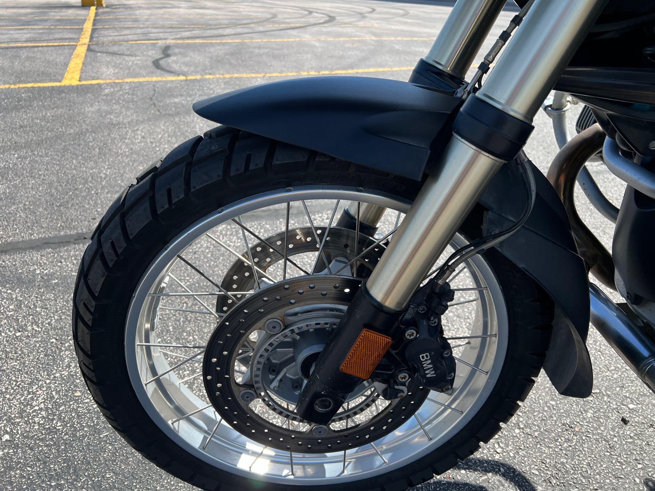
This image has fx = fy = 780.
farther item, the silver wheel rim vs the black brake caliper: the silver wheel rim
the drilled brake rotor @ x=252, y=359 camera range: 104.6 centimeters
direct distance point x=143, y=191–the drilled brake rotor @ x=252, y=359: 27.0 centimeters
